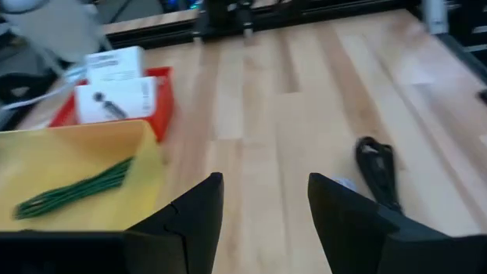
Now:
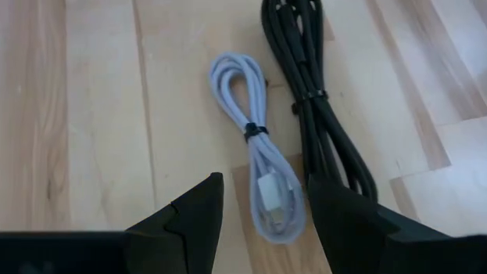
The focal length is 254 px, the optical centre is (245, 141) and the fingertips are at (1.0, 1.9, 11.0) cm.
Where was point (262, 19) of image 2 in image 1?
[354, 158]
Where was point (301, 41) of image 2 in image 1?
[381, 173]
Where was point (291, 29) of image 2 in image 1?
[374, 166]
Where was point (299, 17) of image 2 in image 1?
[379, 158]
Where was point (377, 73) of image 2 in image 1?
[442, 194]
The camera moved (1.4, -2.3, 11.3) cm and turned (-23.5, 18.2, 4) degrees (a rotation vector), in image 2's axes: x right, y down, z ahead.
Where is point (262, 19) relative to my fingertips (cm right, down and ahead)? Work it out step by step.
In image 1: (354, 158)
Lens distortion: small
Corrected for the turn = (354, 158) rotated by (23.5, -18.2, -4) degrees = (267, 47)
Parallax in y = 47 - 19 = 28 px
Pixels from centre = 47 - 141 = -94 px
Depth = (focal length · move down - pixels from centre · move ahead) / parallax = (254 · (-2.3) - (-94) · 11.3) / 28 = (-584.2 - (-1062.2)) / 28 = 478 / 28 = 17.1 cm
Right of the camera = (x - centre x) · depth / focal length = (262 - 245) · 17.1 / 254 = 1.1 cm
Down from the camera = (y - centre y) · depth / focal length = (19 - 141) · 17.1 / 254 = -8.2 cm
Offset = (right, down, depth) - fingertips = (1.1, -8.2, 17.1) - (1.0, 1.9, 11.0) = (0.1, -10.1, 6.1) cm
Would the fingertips close on that exact spot? no
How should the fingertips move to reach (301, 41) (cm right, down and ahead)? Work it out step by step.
In image 1: (381, 173)
Lens distortion: small
Corrected for the turn = (381, 173) rotated by (23.5, -18.2, -4) degrees = (290, 62)
Parallax in y = 62 - 41 = 21 px
Pixels from centre = 62 - 141 = -79 px
Depth = (focal length · move down - pixels from centre · move ahead) / parallax = (254 · (-2.3) - (-79) · 11.3) / 21 = (-584.2 - (-892.7)) / 21 = 308.5 / 21 = 14.7 cm
Right of the camera = (x - centre x) · depth / focal length = (301 - 245) · 14.7 / 254 = 3.2 cm
Down from the camera = (y - centre y) · depth / focal length = (41 - 141) · 14.7 / 254 = -5.8 cm
Offset = (right, down, depth) - fingertips = (3.2, -5.8, 14.7) - (1.0, 1.9, 11.0) = (2.2, -7.7, 3.7) cm
Would the fingertips close on that exact spot? no
